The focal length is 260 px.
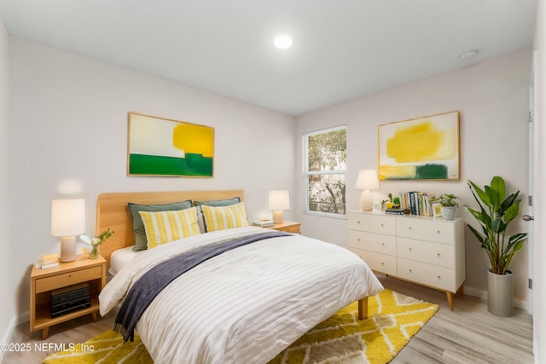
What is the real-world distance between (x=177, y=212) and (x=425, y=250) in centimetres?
258

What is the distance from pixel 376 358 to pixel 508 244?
5.40 ft

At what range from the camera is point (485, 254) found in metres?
2.63

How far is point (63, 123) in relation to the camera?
2396mm

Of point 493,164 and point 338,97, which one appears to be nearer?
point 493,164

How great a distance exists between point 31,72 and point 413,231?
3.90 meters

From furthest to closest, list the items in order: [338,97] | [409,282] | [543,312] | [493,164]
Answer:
[338,97] → [409,282] → [493,164] → [543,312]

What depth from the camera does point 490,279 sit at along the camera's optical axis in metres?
2.35

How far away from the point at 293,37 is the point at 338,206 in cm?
270

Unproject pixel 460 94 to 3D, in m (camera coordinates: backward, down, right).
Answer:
(-2.78, -0.95, 2.02)

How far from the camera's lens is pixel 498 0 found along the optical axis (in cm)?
175

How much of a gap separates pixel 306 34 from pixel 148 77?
188cm

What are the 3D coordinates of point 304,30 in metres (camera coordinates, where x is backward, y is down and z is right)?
(-2.07, -1.22, 0.26)

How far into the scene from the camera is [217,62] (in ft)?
8.63

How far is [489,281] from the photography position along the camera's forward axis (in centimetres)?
236

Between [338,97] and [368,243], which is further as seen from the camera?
[338,97]

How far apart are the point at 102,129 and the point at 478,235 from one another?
3.85 m

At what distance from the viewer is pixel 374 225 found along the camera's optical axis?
3.05 meters

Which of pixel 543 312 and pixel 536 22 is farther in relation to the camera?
pixel 536 22

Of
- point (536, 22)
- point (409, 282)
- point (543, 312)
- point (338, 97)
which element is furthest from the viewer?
point (338, 97)

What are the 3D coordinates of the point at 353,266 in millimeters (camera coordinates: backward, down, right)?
(-2020, 663, 633)

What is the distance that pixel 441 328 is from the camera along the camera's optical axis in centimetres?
212

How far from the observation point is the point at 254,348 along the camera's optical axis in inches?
51.1
